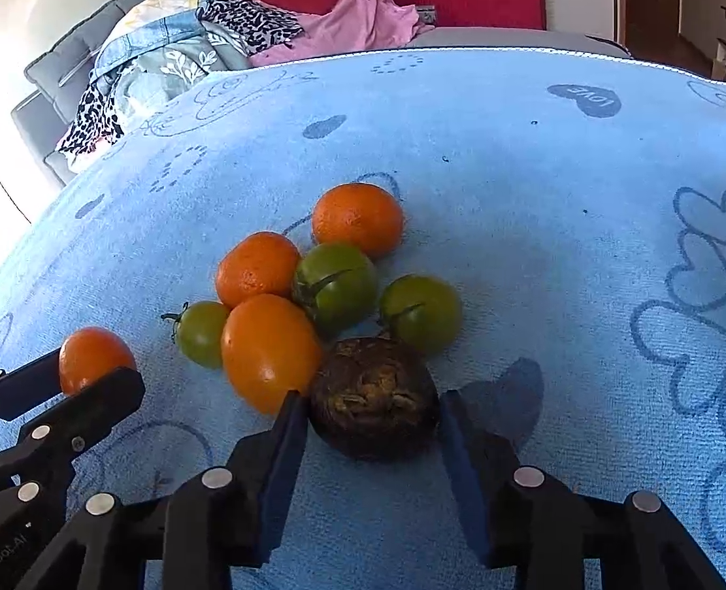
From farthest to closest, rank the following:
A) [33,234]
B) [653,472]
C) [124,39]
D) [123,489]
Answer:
[124,39] → [33,234] → [123,489] → [653,472]

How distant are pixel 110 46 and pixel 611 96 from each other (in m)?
1.330

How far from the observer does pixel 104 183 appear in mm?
341

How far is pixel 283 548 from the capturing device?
0.111 meters

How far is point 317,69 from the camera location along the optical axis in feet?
1.364

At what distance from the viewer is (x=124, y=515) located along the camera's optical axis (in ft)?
0.211

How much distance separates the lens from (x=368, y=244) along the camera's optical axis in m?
0.167

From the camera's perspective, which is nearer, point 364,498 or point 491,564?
point 491,564

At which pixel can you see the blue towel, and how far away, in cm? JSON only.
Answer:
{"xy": [538, 240], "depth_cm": 17.4}

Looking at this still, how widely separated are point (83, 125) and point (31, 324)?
1.436 meters

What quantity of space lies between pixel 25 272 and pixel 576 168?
1.450 ft

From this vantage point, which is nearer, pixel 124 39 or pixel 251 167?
pixel 251 167

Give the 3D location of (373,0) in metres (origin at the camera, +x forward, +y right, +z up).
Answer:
(1.554, 0.044, 1.413)

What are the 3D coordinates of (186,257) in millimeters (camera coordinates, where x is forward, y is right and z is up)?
(224, -105, 23)

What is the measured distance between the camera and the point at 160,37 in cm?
89.2

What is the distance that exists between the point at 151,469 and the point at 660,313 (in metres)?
0.220

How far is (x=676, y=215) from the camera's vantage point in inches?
6.40

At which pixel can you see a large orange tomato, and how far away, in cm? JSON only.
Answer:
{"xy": [270, 351], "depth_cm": 12.7}

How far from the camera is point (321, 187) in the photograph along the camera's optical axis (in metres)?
0.241
